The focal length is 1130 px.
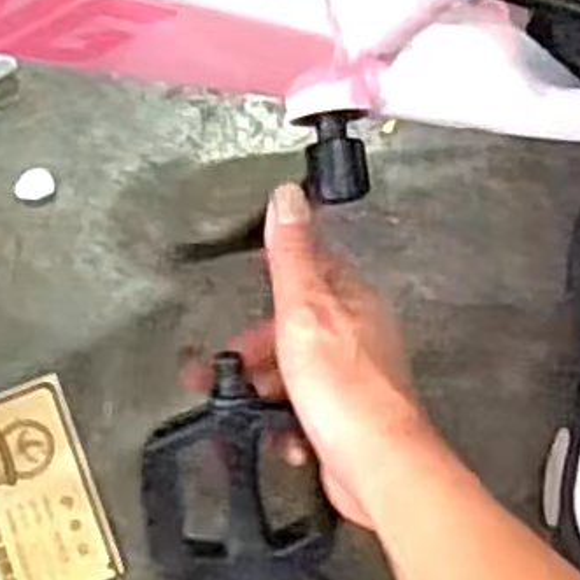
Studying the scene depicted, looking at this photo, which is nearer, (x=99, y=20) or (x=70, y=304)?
(x=99, y=20)

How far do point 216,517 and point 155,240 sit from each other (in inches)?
10.58

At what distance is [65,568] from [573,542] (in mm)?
301

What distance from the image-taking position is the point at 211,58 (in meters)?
0.520

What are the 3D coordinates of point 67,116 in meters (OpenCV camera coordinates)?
(-0.150, -0.117, 0.752)

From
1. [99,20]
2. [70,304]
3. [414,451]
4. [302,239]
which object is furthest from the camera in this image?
[70,304]

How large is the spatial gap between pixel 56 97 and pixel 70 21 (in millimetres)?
391

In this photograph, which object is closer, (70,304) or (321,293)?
(321,293)

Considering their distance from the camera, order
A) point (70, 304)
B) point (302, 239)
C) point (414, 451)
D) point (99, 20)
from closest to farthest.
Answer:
point (99, 20) → point (414, 451) → point (302, 239) → point (70, 304)

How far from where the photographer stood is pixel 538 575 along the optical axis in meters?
0.380

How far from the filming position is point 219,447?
0.513m

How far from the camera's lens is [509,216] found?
751 millimetres

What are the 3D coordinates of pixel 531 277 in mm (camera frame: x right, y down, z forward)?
(155, -9, 751)

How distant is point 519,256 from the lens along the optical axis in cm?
75.1

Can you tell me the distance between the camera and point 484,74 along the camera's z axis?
51.2cm

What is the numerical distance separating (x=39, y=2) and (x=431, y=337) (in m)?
0.444

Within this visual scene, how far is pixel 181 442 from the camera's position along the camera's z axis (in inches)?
20.09

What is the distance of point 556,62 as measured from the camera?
21.32 inches

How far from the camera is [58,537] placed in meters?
0.698

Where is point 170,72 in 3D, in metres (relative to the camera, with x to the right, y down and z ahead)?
(-0.055, -0.101, 0.517)

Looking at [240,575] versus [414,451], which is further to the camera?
[240,575]

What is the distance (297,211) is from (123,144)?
270mm

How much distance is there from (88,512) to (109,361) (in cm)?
9.4
